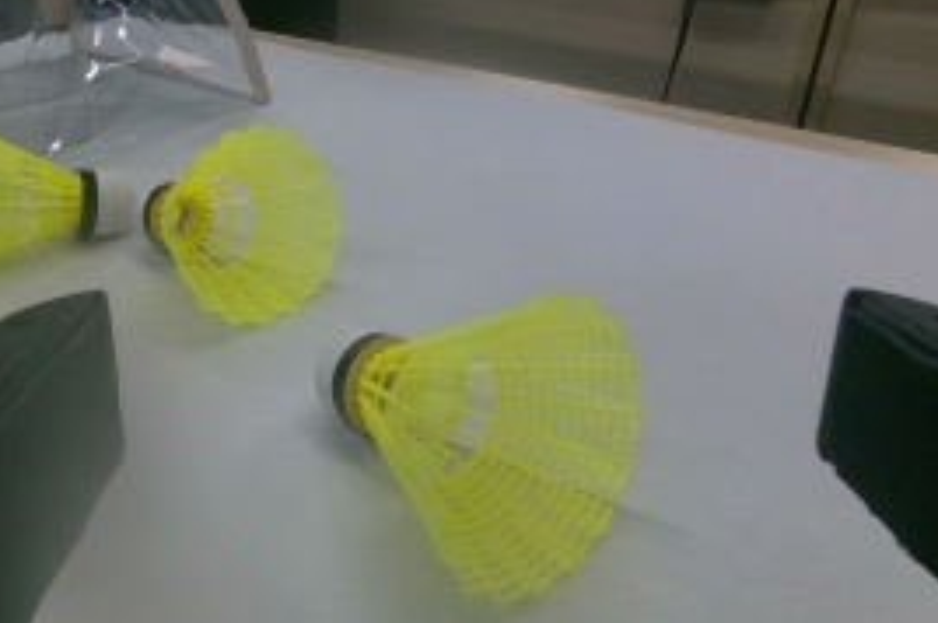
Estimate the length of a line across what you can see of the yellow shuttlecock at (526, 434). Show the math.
Physical size ≈ 6.0 cm
Edges: (449, 330), (599, 532)
Size in the image = √((599 - 449)² + (532 - 330)²) = 252 px
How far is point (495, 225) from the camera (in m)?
0.32
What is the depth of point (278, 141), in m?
0.26
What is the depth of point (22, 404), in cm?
6.5
